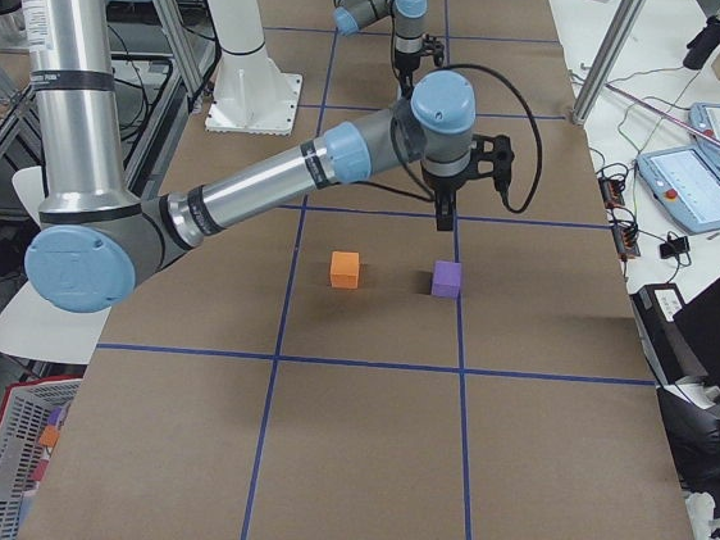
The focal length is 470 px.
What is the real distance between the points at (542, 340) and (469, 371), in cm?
18.4
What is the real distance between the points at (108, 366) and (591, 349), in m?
1.041
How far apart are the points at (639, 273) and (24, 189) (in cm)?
179.6
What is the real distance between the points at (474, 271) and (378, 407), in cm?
39.5
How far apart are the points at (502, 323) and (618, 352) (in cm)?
24.8
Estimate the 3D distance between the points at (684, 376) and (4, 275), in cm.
237.9
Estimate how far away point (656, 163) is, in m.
1.449
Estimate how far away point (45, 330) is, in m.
1.459
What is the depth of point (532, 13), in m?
1.788
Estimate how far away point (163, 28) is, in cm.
125.4
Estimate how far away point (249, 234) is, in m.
1.198
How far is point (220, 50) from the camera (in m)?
1.316
